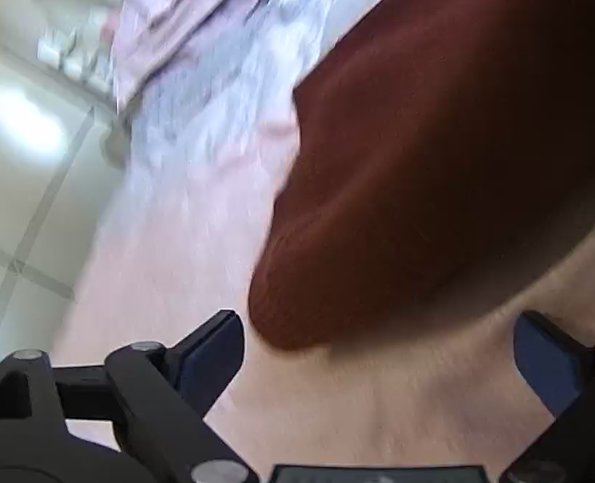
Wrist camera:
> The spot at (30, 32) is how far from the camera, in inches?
76.4 in or so.
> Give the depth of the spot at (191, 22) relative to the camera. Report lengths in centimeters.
Somewhere near 106.6 cm.
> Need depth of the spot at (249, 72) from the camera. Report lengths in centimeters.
Depth: 76.5 cm.
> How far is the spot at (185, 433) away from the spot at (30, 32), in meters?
Estimated: 2.341 m.
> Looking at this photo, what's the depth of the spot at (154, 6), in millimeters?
Around 1102 mm.
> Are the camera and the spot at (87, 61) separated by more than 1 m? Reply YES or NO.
YES.
